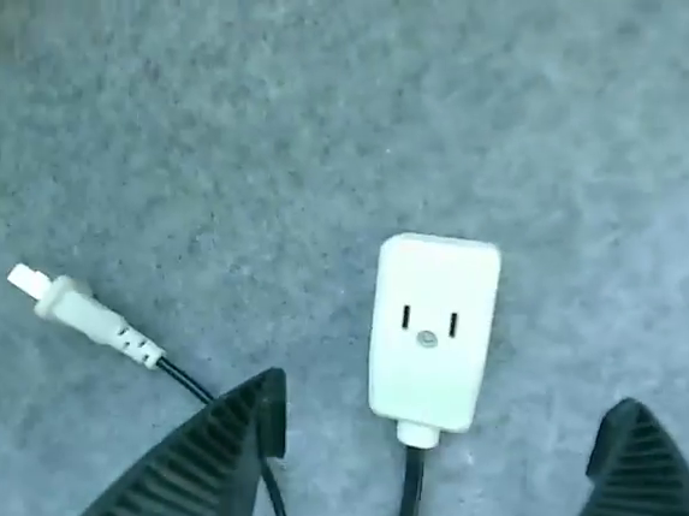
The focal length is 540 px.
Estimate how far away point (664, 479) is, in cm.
8.9
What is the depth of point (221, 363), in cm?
17.5
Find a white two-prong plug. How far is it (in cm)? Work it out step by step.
Position in the image: (67, 303)
Endpoints: (8, 275), (157, 345)
Apparent size = √((157 − 8)² + (345 − 275)²) = 165 px
Physical size ≈ 5.5 cm
Depth = focal length × physical size / apparent size = 540 × 5.5 / 165 = 18.0 cm
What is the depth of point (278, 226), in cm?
16.9
